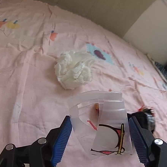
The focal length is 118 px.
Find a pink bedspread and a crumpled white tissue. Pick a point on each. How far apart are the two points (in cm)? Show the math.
Pink bedspread: at (5, 79), depth ≈ 15.1 cm
Crumpled white tissue: at (72, 70), depth ≈ 21.5 cm
Offset in the image plane ≈ 11.2 cm
Depth offset = 21.5 - 15.1 = 6.4 cm
Straight-line distance = sqrt(offset in the image plane^2 + depth offset^2) = sqrt(11.2^2 + 6.4^2) = 12.9 cm
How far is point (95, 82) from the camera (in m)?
0.296
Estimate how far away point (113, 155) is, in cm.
18.8
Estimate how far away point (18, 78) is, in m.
0.170
